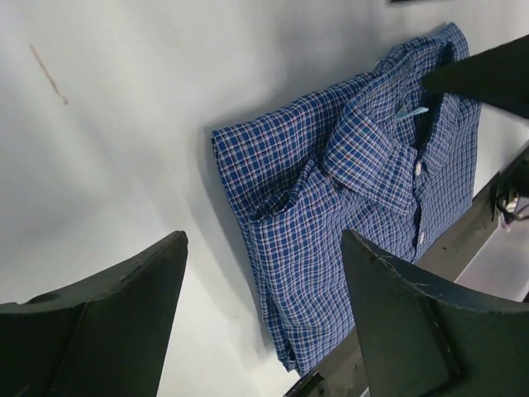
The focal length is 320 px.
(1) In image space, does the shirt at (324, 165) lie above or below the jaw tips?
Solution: Above
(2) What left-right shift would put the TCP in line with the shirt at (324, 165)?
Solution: Right by 42mm
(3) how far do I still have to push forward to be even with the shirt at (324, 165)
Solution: 72mm
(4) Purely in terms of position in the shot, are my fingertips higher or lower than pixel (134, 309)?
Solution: Higher
